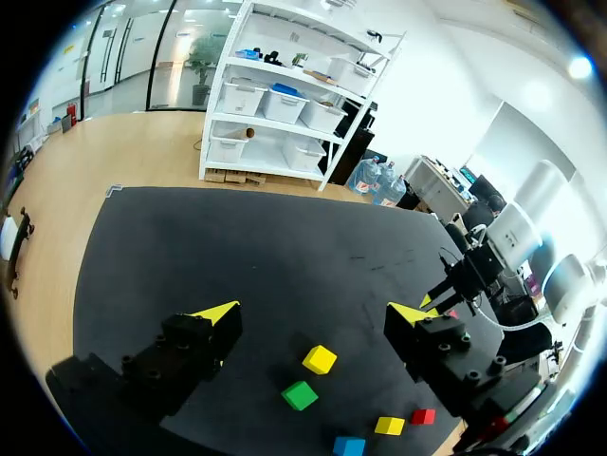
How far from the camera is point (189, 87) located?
6.256 feet

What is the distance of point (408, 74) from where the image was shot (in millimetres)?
1582

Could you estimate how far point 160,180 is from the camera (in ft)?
4.02

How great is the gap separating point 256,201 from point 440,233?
2.496 feet

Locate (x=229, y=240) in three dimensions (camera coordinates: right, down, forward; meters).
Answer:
(-0.141, 0.015, 0.317)

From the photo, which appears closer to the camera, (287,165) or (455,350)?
(455,350)

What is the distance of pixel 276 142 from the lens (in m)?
1.82

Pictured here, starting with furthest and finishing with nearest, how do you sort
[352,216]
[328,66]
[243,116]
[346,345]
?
[328,66]
[243,116]
[352,216]
[346,345]

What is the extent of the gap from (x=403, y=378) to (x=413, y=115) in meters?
2.74

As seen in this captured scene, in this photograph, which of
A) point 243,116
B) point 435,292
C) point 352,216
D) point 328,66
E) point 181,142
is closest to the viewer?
point 435,292

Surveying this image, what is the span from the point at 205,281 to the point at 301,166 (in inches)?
62.12

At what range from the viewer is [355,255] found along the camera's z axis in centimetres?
42.2

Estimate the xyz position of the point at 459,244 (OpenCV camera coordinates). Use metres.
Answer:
(1.257, 0.107, 1.373)

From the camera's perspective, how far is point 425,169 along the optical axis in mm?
2748

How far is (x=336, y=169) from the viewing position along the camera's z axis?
1.96m

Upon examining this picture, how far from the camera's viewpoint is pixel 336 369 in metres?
0.24

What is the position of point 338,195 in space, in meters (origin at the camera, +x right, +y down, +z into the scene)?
(0.259, -0.376, 2.005)

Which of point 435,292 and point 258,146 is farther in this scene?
point 258,146

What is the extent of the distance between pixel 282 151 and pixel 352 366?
1.85 m

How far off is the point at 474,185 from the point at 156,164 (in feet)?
11.91

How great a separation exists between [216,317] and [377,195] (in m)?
2.27

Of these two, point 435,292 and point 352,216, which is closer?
point 435,292

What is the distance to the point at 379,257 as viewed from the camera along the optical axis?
1.481 ft
